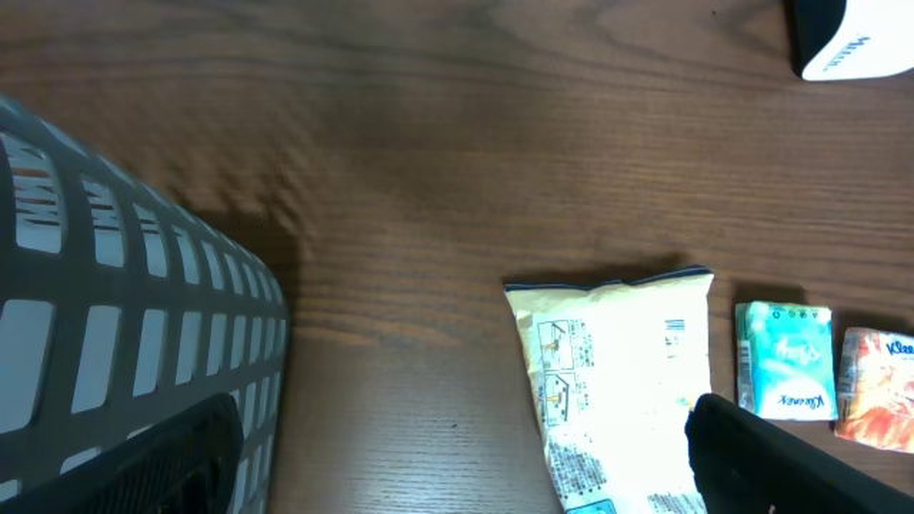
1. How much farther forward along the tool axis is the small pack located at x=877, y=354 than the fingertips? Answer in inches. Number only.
6.6
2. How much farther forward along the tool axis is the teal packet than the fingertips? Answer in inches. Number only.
6.3
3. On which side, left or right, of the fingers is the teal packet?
right
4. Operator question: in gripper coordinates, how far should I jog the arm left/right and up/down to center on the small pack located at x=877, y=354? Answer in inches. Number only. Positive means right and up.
(10.5, -4.5)
